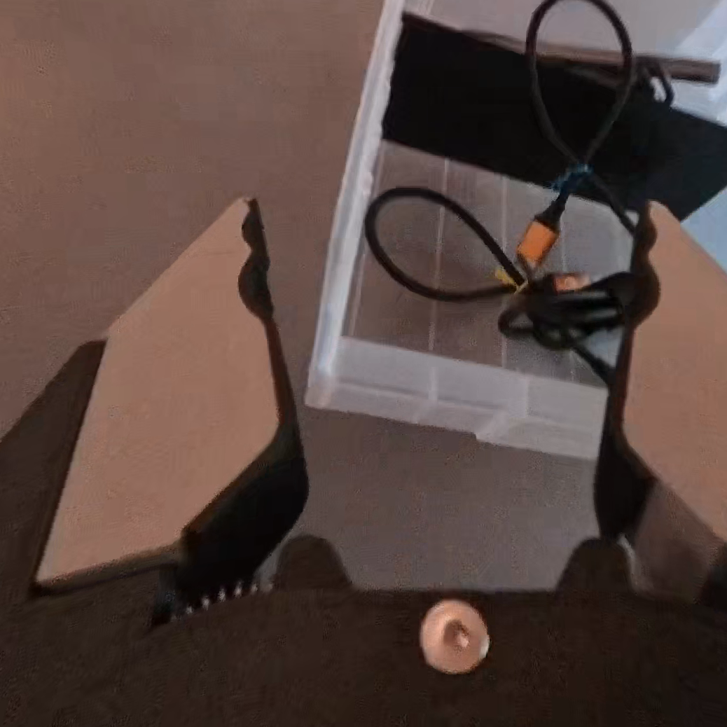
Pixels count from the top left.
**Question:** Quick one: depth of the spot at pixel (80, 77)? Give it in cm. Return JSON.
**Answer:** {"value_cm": 26.0}

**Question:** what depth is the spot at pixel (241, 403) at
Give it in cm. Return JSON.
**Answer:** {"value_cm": 8.3}

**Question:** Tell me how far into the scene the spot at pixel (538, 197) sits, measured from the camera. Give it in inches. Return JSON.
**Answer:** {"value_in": 11.6}

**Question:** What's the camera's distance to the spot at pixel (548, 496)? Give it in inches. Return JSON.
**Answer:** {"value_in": 9.2}

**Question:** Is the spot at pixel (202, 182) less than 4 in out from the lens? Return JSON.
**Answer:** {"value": false}

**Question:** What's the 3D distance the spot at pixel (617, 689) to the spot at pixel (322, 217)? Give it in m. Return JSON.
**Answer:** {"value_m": 0.235}

